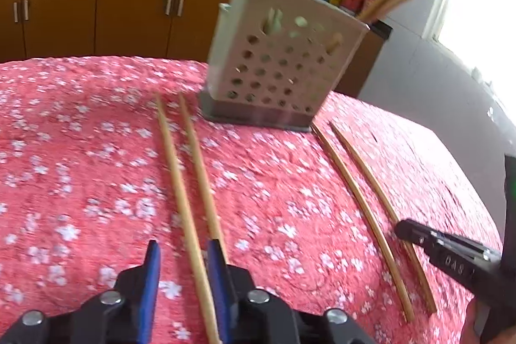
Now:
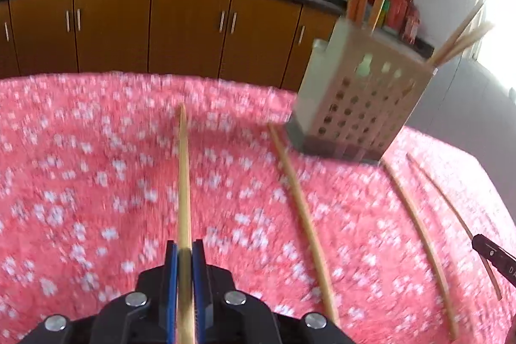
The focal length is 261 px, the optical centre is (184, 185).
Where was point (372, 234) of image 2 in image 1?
[292, 203]
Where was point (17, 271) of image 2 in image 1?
out of view
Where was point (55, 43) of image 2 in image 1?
[3, 36]
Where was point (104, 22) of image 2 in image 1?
[51, 11]
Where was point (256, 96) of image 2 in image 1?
[173, 69]
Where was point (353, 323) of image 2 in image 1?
hidden
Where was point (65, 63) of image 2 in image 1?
[13, 55]
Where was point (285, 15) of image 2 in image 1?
out of view
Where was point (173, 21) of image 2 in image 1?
[119, 7]
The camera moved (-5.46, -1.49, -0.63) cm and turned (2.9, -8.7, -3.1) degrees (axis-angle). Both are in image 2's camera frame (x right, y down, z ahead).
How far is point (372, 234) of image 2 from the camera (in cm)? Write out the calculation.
In image 1: (292, 203)
Lens distortion: too large to triangulate
Depth by eye ≈ 18.7 cm
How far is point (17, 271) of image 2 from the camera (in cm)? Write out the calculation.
In image 1: out of view, so can't triangulate
Depth by eye ≈ 13.8 cm
